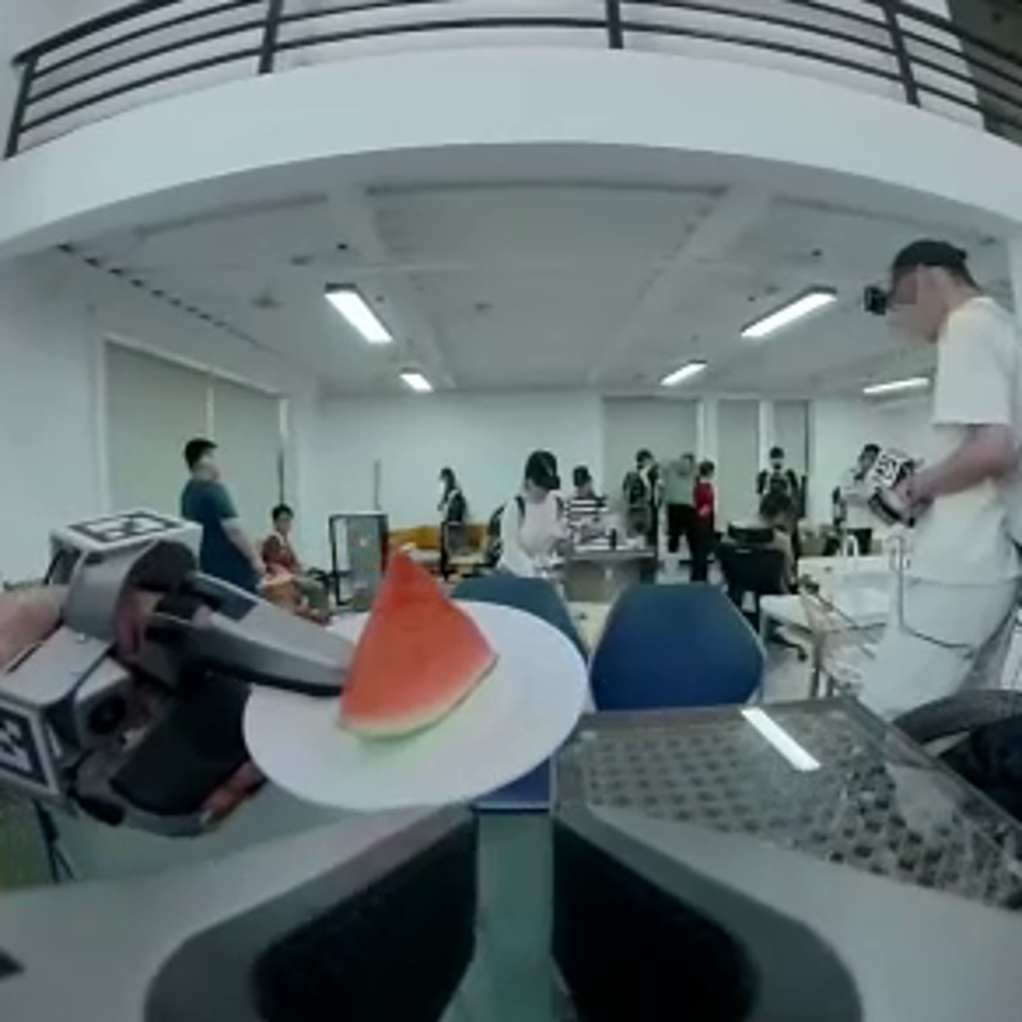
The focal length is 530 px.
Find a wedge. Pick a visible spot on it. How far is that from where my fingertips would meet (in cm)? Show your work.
Where the fingertips would meet: pixel (488, 801), depth ≈ 10.7 cm
Wedge: pixel (414, 663), depth ≈ 21.7 cm
Ahead = object depth - fingertip depth = 21.7 - 10.7 = 11.0 cm
Right of the fingertips ≈ -3.8 cm
Down from the fingertips ≈ -0.7 cm
Total distance = sqrt(ahead^2 + right^2 + down^2) = sqrt(11.0^2 + (-3.8)^2 + (-0.7)^2) = 11.7 cm
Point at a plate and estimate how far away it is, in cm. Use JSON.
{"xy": [512, 712], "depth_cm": 22.0}
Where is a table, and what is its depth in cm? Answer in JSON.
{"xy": [824, 789], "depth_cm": 71.9}
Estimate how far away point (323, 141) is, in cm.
173.5
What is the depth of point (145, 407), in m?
3.63
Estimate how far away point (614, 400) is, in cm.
565.3
